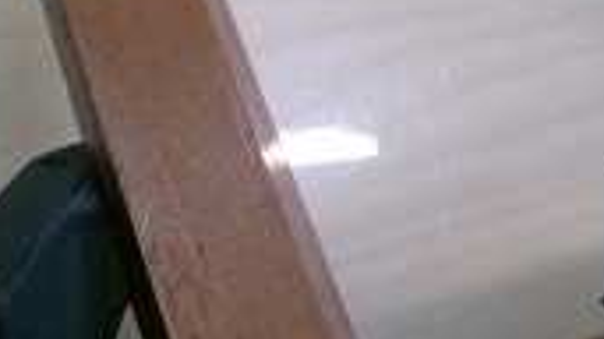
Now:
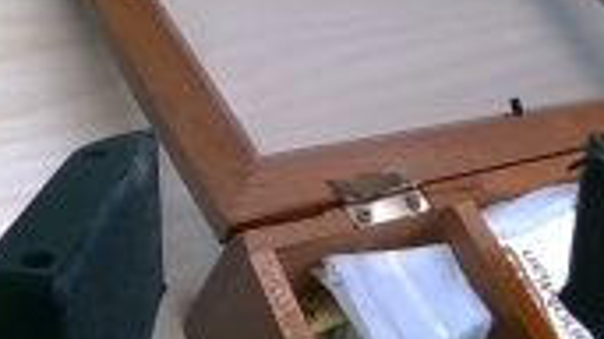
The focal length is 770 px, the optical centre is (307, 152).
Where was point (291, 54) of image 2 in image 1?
[380, 71]
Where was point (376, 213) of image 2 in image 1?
out of view
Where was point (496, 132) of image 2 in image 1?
out of view
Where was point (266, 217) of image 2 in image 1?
out of view
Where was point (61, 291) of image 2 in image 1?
on the gripper
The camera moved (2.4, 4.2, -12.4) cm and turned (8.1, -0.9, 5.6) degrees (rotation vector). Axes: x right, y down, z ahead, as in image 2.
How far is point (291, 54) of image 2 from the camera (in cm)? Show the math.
In image 1: (380, 71)
Lens distortion: small
Corrected for the turn = (380, 71) rotated by (-8.1, 0.9, -5.6) degrees = (389, 173)
Shift in y = 173 - 54 = 119 px
Pixels from centre = 173 - 152 = 21 px
Depth = (focal length * move down - pixels from centre * move ahead) / shift = (770 * 4.2 - 21 * (-12.4)) / 119 = (3234 - (-260.4)) / 119 = 3494.4 / 119 = 29.4 cm
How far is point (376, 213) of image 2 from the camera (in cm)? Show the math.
In image 1: out of view, so can't triangulate
Estimated depth ≈ 19.5 cm
